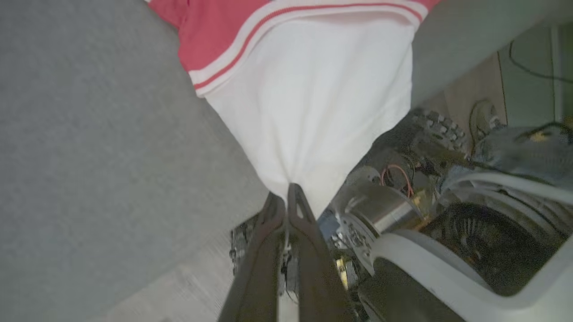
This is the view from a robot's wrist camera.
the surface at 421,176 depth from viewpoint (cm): 56.5
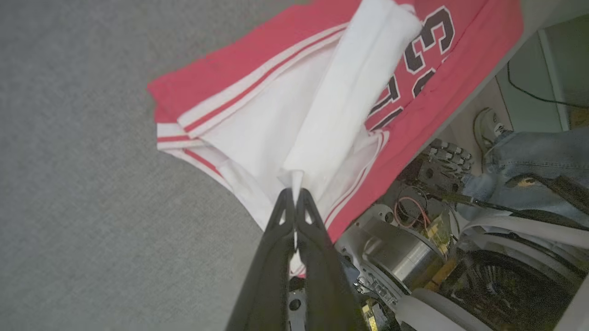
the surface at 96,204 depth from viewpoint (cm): 14.5
